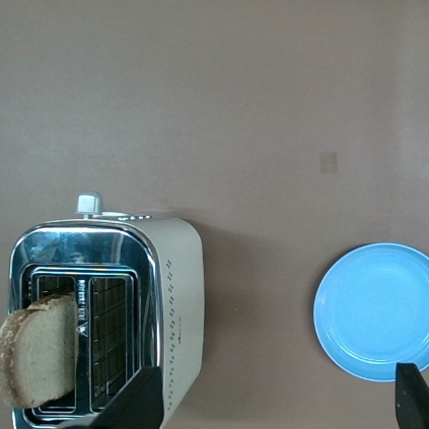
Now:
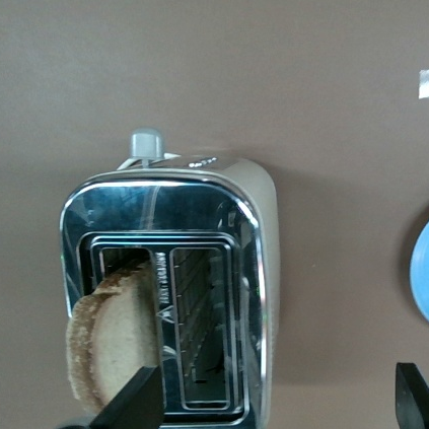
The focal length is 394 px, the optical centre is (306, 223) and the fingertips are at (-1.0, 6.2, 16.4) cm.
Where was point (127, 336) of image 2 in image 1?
[50, 345]
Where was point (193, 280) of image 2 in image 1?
[116, 309]
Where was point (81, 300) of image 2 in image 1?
[14, 312]
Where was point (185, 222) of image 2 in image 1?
[100, 257]
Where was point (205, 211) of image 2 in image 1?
[115, 250]
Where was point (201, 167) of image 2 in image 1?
[125, 220]
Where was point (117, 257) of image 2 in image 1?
[55, 286]
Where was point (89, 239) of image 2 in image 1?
[31, 269]
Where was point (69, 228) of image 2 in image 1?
[16, 260]
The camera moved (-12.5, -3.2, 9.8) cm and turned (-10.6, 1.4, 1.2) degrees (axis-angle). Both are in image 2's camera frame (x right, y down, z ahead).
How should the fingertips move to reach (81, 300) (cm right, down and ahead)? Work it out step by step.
Match in image 1: (14, 312)
Lens distortion: small
Without the rotation = (14, 312) rotated by (10.6, -1.4, -1.2) degrees = (8, 245)
Disparity in x = 8 − 81 = -73 px
Pixels from centre = 8 − 306 = -298 px
Depth = (focal length × move right − pixels from centre × move ahead) ÷ disparity = (394 × (-12.5) − (-298) × 9.8) ÷ (-73) = (-4925 − (-2920.4)) ÷ (-73) = -2004.6 ÷ (-73) = 27.5 cm
Right of the camera ≈ -15.9 cm
Down from the camera ≈ 5.4 cm
Offset = (right, down, depth) − fingertips = (-15.9, 5.4, 27.5) − (-1.0, 6.2, 16.4) = (-14.9, -0.8, 11.1) cm
Is that point where the fingertips would close? no
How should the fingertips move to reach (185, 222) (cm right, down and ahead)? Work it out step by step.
Match in image 1: (100, 257)
Lens distortion: small
Without the rotation = (100, 257) rotated by (10.6, -1.4, -1.2) degrees = (88, 188)
Disparity in x = 88 − 185 = -97 px
Pixels from centre = 88 − 306 = -218 px
Depth = (focal length × move right − pixels from centre × move ahead) ÷ disparity = (394 × (-12.5) − (-218) × 9.8) ÷ (-97) = (-4925 − (-2136.4)) ÷ (-97) = -2788.6 ÷ (-97) = 28.7 cm
Right of the camera = (x − centre x) × depth ÷ focal length = (185 − 306) × 28.7 ÷ 394 = -8.8 cm
Down from the camera = (y − centre y) × depth ÷ focal length = (222 − 223) × 28.7 ÷ 394 = -0.1 cm
Offset = (right, down, depth) − fingertips = (-8.8, -0.1, 28.7) − (-1.0, 6.2, 16.4) = (-7.8, -6.3, 12.3) cm
Is that point where the fingertips would close? no
